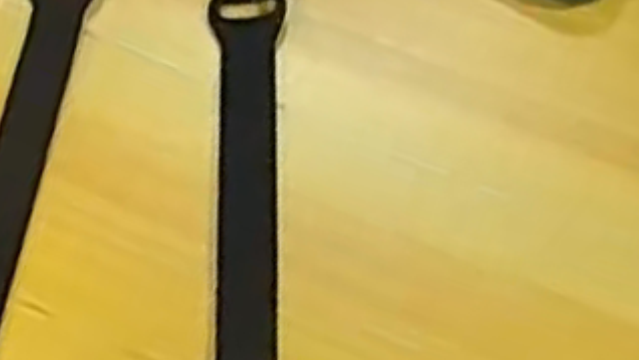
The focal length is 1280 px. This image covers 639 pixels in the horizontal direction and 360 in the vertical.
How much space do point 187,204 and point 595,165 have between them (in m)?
0.133

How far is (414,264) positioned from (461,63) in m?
0.075

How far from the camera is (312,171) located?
1.354ft

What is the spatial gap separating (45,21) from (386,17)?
117 millimetres

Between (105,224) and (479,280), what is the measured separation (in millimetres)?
120

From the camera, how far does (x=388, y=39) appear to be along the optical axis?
1.424 feet

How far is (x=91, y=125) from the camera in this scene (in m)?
0.423

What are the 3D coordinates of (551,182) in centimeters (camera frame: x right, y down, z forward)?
(7.5, 0.1, 41.4)

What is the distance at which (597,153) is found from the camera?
420 millimetres

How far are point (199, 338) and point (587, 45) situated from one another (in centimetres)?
16.5

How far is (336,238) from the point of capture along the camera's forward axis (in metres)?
0.403

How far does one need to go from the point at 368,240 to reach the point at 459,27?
0.085 m

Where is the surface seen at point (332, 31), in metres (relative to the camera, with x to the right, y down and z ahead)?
(0.004, -0.050, 0.435)

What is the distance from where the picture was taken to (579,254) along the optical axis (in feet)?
1.324

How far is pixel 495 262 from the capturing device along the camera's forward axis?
40.2 centimetres

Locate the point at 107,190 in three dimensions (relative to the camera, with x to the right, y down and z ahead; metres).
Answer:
(-0.068, 0.003, 0.412)

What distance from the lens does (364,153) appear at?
0.416 meters

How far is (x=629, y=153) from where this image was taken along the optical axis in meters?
0.420
